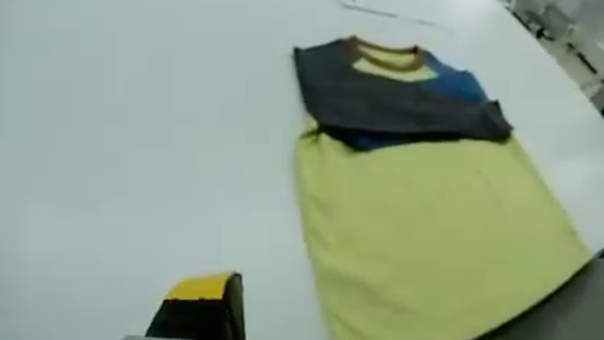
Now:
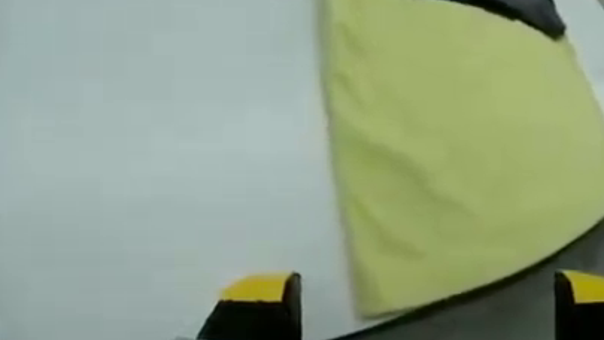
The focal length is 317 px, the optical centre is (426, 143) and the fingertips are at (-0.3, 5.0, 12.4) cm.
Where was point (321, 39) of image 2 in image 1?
[300, 205]
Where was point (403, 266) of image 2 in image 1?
out of view
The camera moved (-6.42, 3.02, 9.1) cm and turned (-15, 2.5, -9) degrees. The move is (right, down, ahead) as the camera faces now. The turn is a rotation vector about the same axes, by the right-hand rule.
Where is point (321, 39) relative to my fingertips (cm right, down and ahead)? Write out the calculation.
In image 1: (300, 205)
Lens distortion: too large to triangulate
Estimated depth ≈ 17.4 cm
Right of the camera ≈ -6.3 cm
Down from the camera ≈ -6.2 cm
From the fingertips = (right, down, depth) − fingertips = (-6.3, -6.2, 17.4) − (-0.3, 5.0, 12.4) = (-6.0, -11.2, 5.0) cm
Would the fingertips close on that exact spot? no
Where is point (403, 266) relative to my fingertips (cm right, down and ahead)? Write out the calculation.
In image 1: out of view, so can't triangulate
Estimated depth ≈ 14.7 cm
Right of the camera ≈ -1.2 cm
Down from the camera ≈ 6.1 cm
From the fingertips = (right, down, depth) − fingertips = (-1.2, 6.1, 14.7) − (-0.3, 5.0, 12.4) = (-0.9, 1.1, 2.3) cm
Would the fingertips close on that exact spot? no
